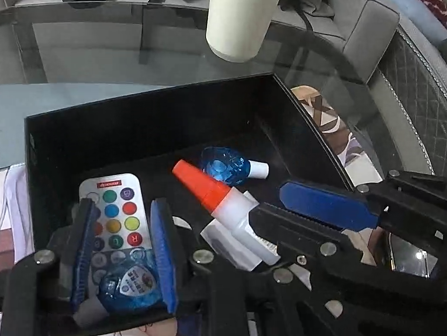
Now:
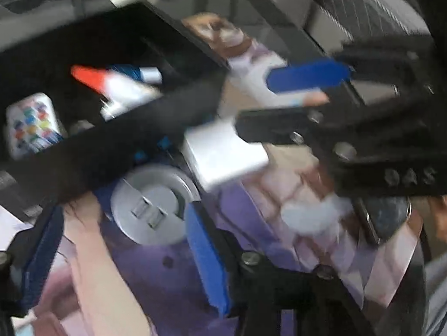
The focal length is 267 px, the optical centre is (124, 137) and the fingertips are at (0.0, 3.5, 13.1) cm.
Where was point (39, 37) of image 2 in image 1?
[132, 95]
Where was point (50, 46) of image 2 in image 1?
[146, 110]
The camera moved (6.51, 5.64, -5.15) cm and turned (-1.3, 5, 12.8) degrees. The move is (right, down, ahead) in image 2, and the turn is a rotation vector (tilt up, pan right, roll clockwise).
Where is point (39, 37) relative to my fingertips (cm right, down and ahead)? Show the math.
In image 1: (132, 95)
Lens distortion: too large to triangulate
Depth by eye ≈ 20.2 cm
Right of the camera ≈ -7.1 cm
Down from the camera ≈ -8.3 cm
Offset = (right, down, depth) - fingertips = (-7.1, -8.3, 20.2) - (0.0, 3.5, 13.1) = (-7.1, -11.8, 7.1) cm
If I closed now, would that point be between the fingertips? no
